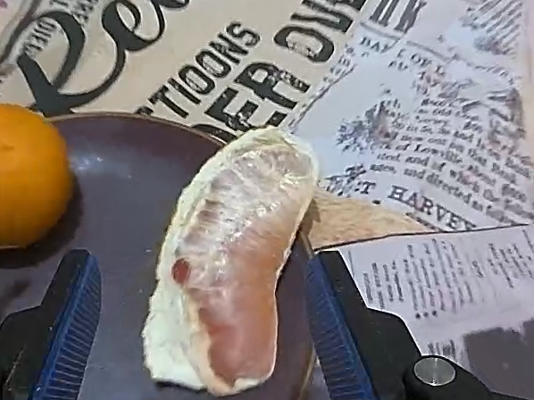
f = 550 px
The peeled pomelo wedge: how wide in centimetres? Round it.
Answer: About 5 centimeters.
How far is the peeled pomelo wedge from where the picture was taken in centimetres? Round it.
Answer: About 20 centimeters.
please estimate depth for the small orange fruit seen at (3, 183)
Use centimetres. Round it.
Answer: About 22 centimeters.
